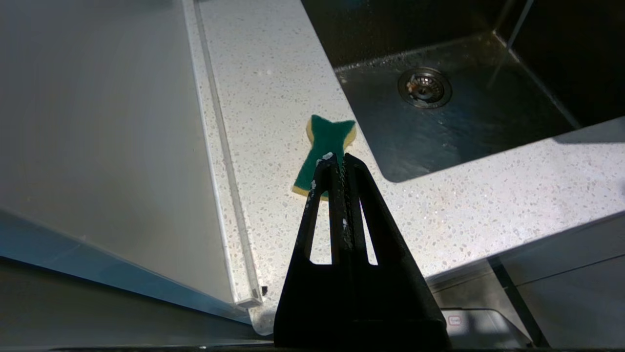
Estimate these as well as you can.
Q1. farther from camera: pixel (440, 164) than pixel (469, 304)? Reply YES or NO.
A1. NO

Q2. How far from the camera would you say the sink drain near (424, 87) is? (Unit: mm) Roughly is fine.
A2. 705 millimeters

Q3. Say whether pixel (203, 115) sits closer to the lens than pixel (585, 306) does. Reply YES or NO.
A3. YES

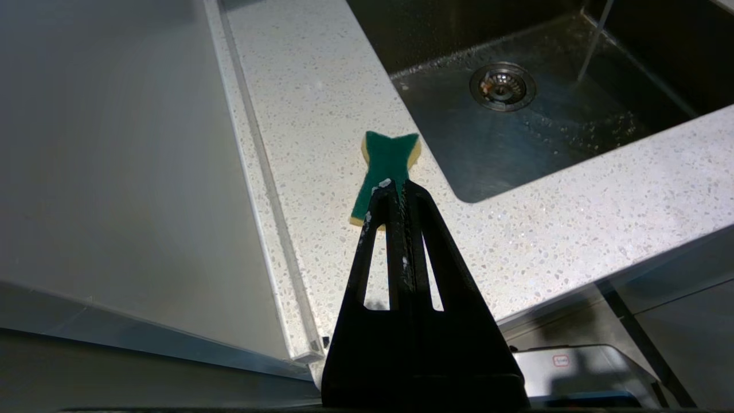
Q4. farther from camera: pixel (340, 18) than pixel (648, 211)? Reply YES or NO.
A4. YES

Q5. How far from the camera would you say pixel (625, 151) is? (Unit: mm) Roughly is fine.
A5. 348 millimeters

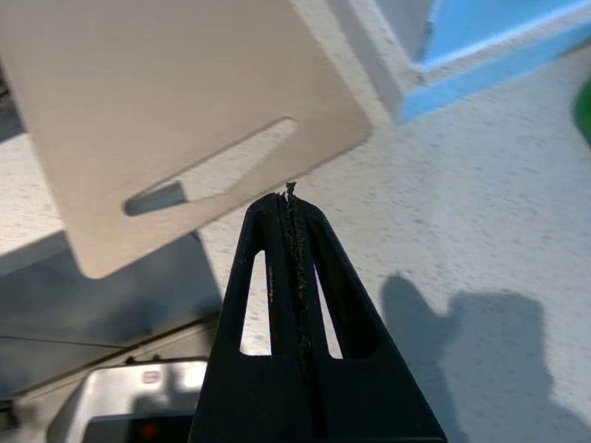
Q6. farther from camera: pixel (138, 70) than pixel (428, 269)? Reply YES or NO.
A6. YES

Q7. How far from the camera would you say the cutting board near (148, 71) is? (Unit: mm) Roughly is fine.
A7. 396 millimeters

